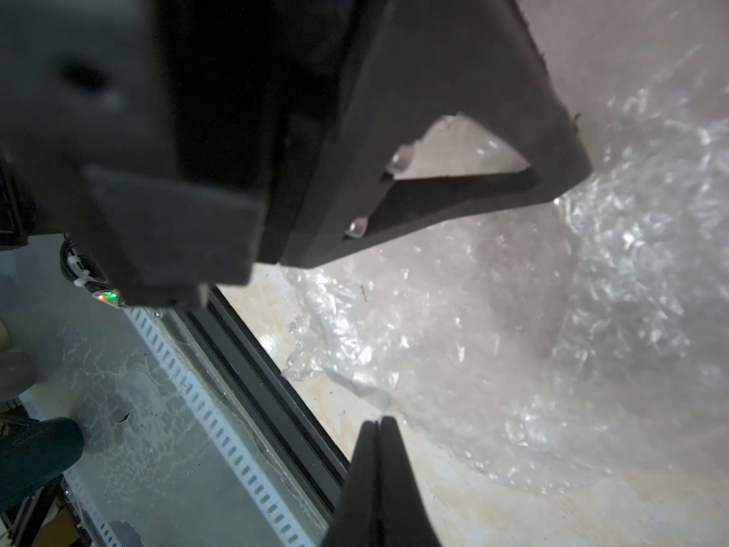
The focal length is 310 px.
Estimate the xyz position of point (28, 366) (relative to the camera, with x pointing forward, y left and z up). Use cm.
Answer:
(50.2, 51.3, -13.3)

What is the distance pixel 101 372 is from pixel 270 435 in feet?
0.903

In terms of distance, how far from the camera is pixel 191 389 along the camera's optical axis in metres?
0.340

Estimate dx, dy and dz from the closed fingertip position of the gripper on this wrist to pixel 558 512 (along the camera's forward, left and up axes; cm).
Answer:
(9.8, -12.0, -9.6)

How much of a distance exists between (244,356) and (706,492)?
1.091 ft

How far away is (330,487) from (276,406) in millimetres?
82

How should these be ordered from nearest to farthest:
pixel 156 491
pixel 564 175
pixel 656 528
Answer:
pixel 564 175, pixel 656 528, pixel 156 491

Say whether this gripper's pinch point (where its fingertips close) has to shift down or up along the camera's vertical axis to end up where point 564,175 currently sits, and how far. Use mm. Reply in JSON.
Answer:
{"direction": "up", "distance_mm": 73}

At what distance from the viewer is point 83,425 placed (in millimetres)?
471

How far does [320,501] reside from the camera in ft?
0.941

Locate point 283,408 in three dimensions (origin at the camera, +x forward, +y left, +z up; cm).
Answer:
(28.9, 7.4, -11.5)

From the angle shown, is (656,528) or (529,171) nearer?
(529,171)

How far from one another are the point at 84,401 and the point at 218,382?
290 mm

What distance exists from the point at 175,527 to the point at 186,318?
0.271 metres

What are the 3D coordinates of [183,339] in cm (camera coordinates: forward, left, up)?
(33.1, 18.7, -6.4)

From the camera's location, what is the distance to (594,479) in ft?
0.590

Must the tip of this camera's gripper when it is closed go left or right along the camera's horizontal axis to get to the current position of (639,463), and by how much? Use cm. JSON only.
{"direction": "right", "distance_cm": 15.0}

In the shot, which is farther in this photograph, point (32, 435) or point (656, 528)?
point (32, 435)

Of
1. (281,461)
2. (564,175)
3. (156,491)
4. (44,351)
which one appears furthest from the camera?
(44,351)

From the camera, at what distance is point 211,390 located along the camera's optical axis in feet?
1.058

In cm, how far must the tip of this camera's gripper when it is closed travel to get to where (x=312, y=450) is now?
21.8

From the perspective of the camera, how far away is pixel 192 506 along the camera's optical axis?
37.9cm

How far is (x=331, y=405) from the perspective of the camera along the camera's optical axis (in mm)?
264

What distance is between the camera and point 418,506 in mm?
63

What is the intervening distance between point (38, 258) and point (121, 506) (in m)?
0.341

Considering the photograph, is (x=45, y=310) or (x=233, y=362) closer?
(x=233, y=362)

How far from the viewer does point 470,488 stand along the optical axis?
8.63 inches
